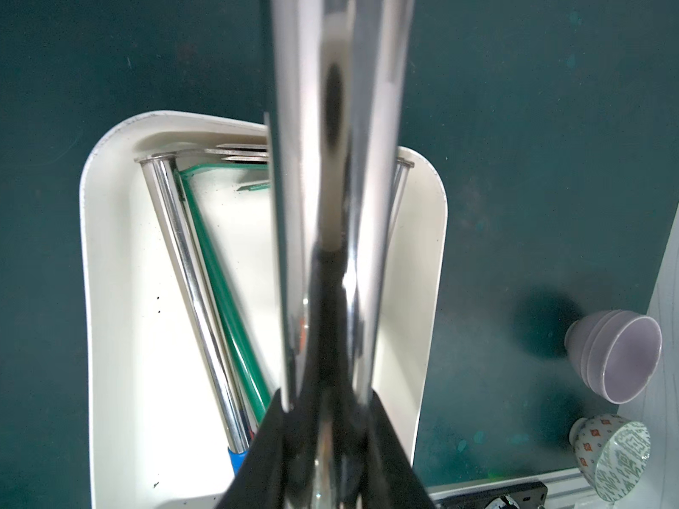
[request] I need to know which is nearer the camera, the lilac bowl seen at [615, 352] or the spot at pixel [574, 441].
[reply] the lilac bowl seen at [615, 352]
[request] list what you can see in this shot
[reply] A white tray holding metal and green long-handled items, a shiny tube in front, two small cups and a dark green surface.
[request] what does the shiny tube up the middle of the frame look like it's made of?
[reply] Polished metal, by the look
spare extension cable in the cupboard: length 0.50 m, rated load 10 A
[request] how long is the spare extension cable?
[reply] The spare extension cable is 0.50 m long.
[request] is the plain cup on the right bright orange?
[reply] No, it's pale lilac.
